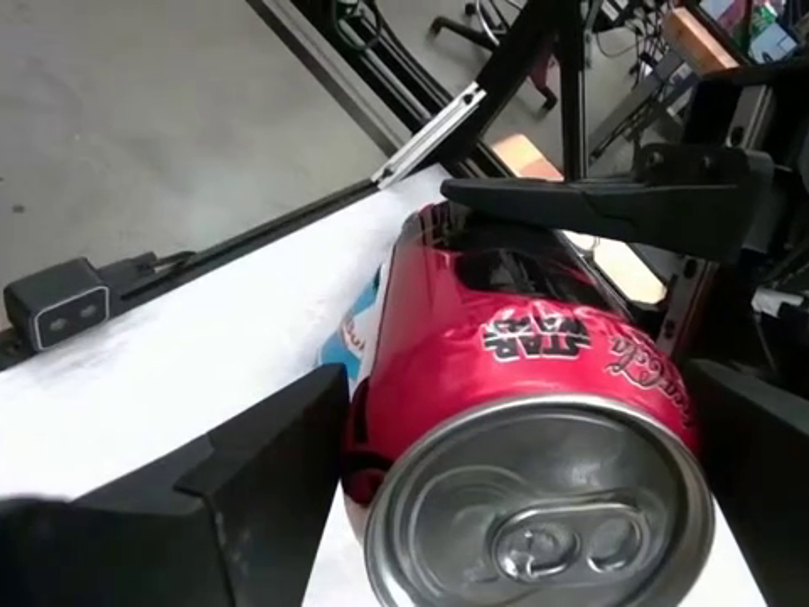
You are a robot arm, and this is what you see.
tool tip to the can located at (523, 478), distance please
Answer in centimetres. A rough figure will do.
3 cm

